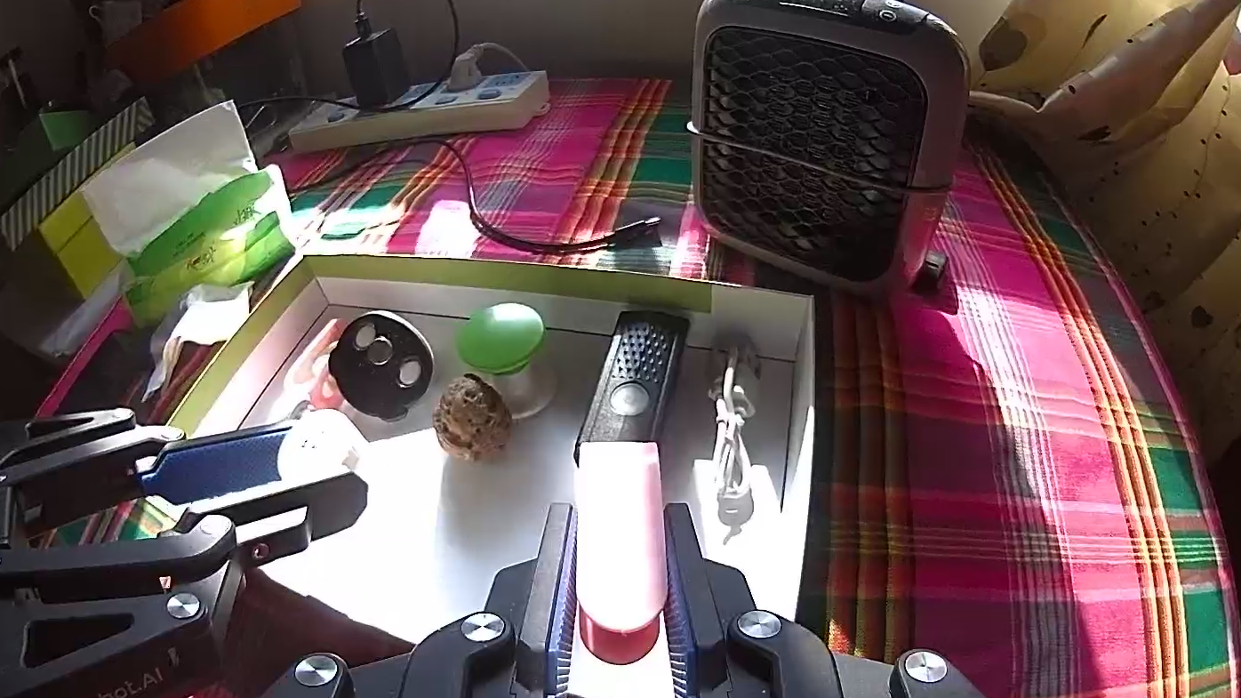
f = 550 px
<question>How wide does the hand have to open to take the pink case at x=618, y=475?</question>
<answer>1.7 centimeters</answer>
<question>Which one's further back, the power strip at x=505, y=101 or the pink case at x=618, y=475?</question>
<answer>the power strip</answer>
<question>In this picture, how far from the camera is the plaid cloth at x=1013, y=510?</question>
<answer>16.0 centimeters</answer>
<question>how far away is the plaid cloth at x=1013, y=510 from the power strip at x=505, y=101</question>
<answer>41.4 centimeters</answer>
